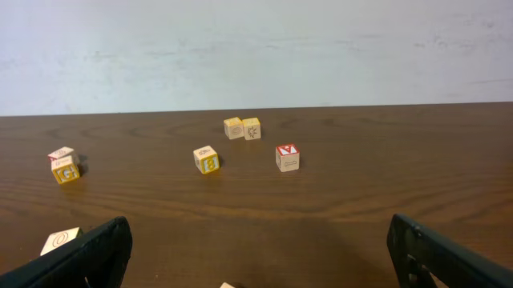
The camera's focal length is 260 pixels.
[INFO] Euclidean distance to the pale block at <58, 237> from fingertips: 291 mm.
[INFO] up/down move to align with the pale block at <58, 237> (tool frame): Down by 139 mm.
